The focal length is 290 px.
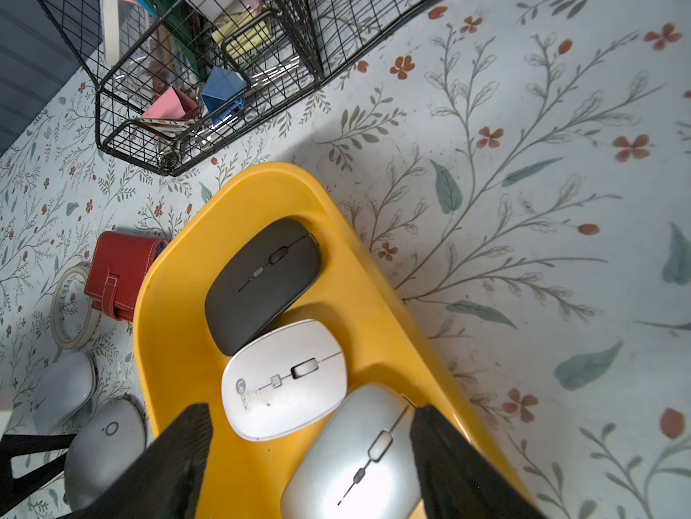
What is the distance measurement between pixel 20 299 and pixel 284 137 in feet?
1.543

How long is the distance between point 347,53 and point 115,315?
0.310 m

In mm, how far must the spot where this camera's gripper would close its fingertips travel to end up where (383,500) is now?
92

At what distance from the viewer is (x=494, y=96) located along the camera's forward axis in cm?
18.7

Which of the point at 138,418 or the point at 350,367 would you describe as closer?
the point at 350,367

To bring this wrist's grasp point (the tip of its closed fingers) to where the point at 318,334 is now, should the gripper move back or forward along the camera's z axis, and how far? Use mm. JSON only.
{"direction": "forward", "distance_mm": 90}

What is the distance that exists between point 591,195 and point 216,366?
256 millimetres

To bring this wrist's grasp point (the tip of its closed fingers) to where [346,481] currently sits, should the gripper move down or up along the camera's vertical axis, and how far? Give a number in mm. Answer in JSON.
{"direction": "down", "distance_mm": 63}

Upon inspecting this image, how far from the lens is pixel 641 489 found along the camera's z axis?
145mm

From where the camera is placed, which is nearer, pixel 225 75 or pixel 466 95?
pixel 466 95

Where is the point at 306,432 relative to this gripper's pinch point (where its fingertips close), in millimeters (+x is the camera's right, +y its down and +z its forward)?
(-17, 60, 101)

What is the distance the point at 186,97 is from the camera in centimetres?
25.4

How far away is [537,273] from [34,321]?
561mm

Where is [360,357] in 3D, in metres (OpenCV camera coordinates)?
(0.008, 0.059, 0.192)

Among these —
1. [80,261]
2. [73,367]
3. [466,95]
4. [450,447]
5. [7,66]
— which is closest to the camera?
[450,447]

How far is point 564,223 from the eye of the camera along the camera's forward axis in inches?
6.59

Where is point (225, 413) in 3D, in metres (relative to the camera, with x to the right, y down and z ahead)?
(-0.081, 0.096, 0.188)

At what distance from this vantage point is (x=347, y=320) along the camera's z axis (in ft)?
0.649

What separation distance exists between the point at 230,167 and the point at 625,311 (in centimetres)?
28.0

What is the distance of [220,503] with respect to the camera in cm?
16.8

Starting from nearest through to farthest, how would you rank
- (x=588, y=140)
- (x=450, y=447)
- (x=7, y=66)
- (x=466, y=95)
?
(x=450, y=447)
(x=588, y=140)
(x=466, y=95)
(x=7, y=66)

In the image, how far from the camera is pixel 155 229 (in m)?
0.285

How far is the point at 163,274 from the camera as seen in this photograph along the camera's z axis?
0.188 metres

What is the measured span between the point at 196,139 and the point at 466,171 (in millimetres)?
242

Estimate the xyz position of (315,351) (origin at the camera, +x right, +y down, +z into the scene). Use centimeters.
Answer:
(-2.0, 5.4, 18.2)

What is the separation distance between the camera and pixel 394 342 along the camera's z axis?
18.6cm

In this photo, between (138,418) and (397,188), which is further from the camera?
(138,418)
